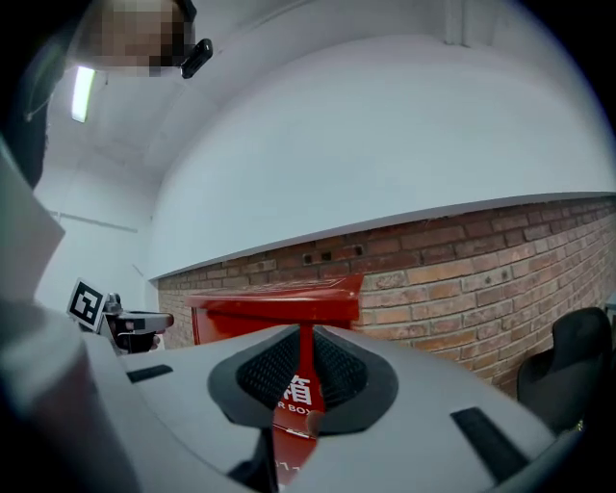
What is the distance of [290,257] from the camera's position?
60.1cm

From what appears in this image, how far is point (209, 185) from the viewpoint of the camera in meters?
0.752

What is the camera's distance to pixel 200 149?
0.977 m

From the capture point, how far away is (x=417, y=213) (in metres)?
0.326

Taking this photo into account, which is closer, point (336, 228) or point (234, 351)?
point (234, 351)

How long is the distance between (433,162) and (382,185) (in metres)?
0.175

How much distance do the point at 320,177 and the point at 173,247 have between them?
121.4 centimetres

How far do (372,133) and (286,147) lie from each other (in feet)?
1.088

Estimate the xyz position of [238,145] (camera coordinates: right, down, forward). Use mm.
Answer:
(-400, -585, 686)

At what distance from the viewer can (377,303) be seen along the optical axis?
0.440 metres

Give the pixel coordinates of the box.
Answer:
(280, 306)

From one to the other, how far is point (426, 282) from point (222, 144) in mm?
1317

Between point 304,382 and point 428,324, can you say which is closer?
point 304,382

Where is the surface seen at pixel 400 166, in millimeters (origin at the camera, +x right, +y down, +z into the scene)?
(263, -232, 340)

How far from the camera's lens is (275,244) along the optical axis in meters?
0.477

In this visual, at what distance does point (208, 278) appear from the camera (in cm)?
85.3

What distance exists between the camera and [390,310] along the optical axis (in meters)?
0.420
